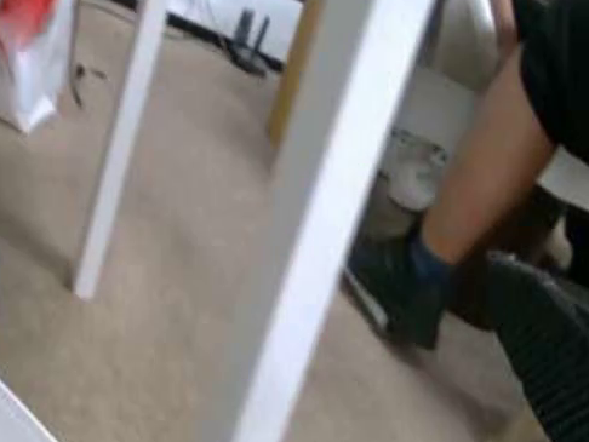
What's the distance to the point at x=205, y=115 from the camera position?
about 190.5cm
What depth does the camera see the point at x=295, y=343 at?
about 29.2cm
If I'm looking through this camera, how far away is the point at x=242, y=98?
about 234.7cm
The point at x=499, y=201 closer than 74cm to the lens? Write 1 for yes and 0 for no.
0
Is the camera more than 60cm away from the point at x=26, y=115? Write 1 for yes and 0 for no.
1
